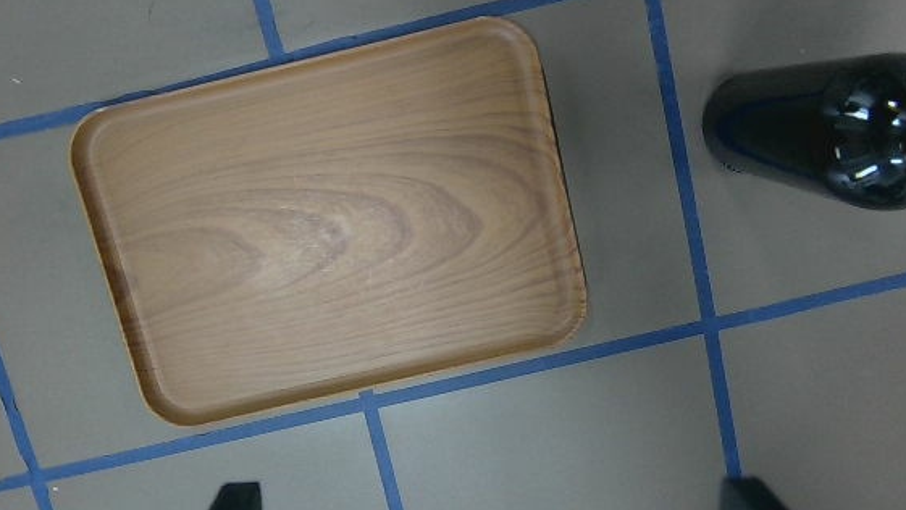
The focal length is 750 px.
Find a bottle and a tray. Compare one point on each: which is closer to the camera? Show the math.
Bottle: pixel (840, 129), depth ≈ 34.4 cm
Tray: pixel (343, 220), depth ≈ 49.6 cm
Depths: 34.4 < 49.6
Closer: bottle
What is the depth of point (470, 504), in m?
0.54
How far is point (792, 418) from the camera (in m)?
0.53
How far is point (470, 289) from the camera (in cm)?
50.6
